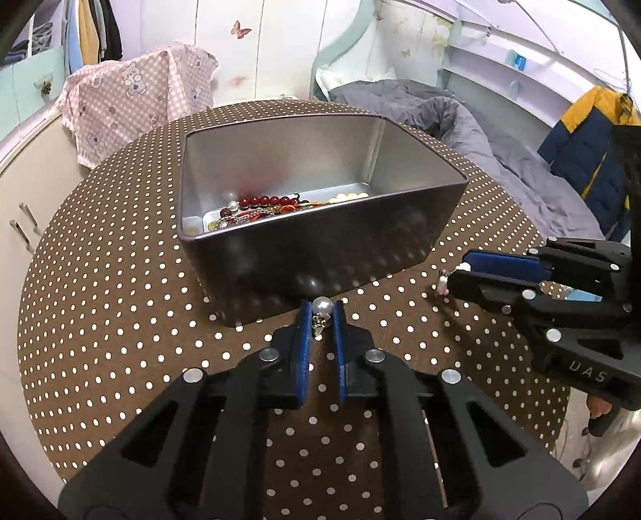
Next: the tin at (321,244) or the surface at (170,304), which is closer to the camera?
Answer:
the tin at (321,244)
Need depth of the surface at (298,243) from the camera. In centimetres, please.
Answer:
9.1 cm
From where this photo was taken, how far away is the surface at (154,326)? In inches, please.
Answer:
4.2 in
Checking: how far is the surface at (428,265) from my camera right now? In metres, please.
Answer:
0.160 m
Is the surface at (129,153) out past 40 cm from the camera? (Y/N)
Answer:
N
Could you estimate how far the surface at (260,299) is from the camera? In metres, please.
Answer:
0.107 m
